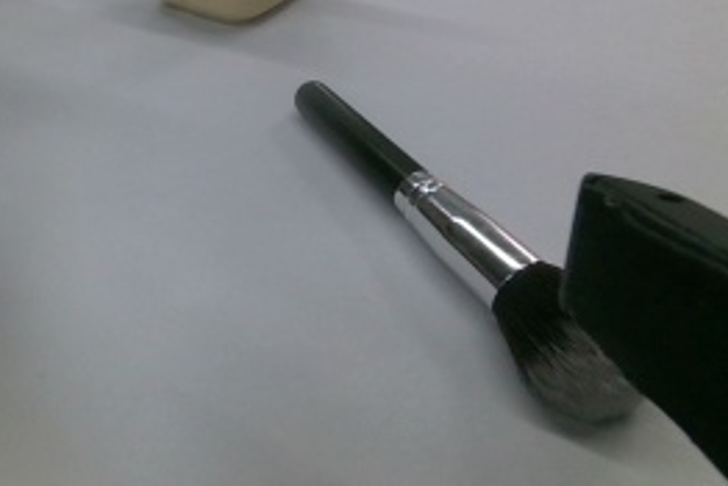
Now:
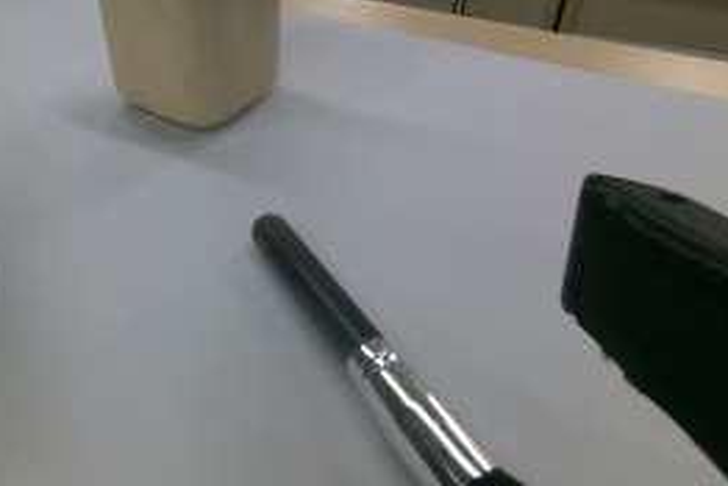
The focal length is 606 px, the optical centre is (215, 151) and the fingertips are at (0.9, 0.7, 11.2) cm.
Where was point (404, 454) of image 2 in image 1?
[451, 262]
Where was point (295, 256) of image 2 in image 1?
[340, 113]
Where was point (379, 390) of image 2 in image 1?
[425, 212]
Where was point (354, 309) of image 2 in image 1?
[397, 151]
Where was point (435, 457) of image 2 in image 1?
[480, 258]
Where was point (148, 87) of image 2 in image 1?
out of view
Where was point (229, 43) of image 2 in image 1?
out of view
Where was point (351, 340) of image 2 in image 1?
[397, 177]
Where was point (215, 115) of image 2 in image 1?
[252, 7]
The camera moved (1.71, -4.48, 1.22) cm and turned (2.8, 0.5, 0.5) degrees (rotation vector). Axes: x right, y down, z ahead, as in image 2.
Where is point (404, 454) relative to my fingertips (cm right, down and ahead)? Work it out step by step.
Match in image 1: (451, 262)
Lens distortion: small
With the camera's turn undone = (451, 262) rotated by (-2.8, -0.5, -0.5) degrees = (448, 290)
Disparity in y = 290 - 454 = -164 px
Pixels from centre = 290 - 151 = 139 px
Depth = (focal length · move down - pixels from centre · move ahead) / disparity = (606 · (-4.48) - 139 · 1.22) / (-164) = (-2714.88 - 169.58) / (-164) = -2884.46 / (-164) = 17.6 cm
Right of the camera = (x - centre x) · depth / focal length = (404 - 215) · 17.6 / 606 = 5.5 cm
Down from the camera = (y - centre y) · depth / focal length = (454 - 151) · 17.6 / 606 = 8.8 cm
Offset = (right, down, depth) - fingertips = (5.5, 8.8, 17.6) - (0.9, 0.7, 11.2) = (4.6, 8.1, 6.4) cm
Between the fingers? no
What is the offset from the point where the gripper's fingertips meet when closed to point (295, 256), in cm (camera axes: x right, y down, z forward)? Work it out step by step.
Match in image 1: (340, 113)
Lens distortion: small
With the camera's turn undone = (340, 113) rotated by (-2.8, -0.5, -0.5) degrees = (334, 142)
Disparity in y = 142 - 256 = -114 px
Pixels from centre = 142 - 151 = -9 px
Depth = (focal length · move down - pixels from centre · move ahead) / disparity = (606 · (-4.48) - (-9) · 1.22) / (-114) = (-2714.88 - (-10.98)) / (-114) = -2703.9 / (-114) = 23.7 cm
Right of the camera = (x - centre x) · depth / focal length = (295 - 215) · 23.7 / 606 = 3.1 cm
Down from the camera = (y - centre y) · depth / focal length = (256 - 151) · 23.7 / 606 = 4.1 cm
Offset = (right, down, depth) - fingertips = (3.1, 4.1, 23.7) - (0.9, 0.7, 11.2) = (2.2, 3.4, 12.5) cm
Between the fingers? no
